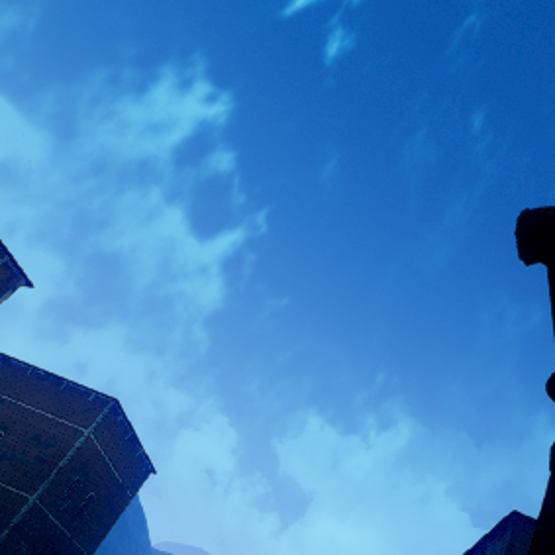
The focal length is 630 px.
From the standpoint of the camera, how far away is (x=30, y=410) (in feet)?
115

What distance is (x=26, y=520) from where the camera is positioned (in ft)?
102

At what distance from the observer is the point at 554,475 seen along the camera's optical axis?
1657 mm

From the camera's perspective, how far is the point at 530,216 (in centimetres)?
285

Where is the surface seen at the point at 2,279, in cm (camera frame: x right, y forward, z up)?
(-875, 2323, -26)

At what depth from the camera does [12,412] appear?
3491cm

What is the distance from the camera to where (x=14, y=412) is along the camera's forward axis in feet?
115

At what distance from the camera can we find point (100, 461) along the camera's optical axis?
116 ft

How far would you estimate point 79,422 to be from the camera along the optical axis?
3412 centimetres

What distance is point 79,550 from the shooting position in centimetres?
3578
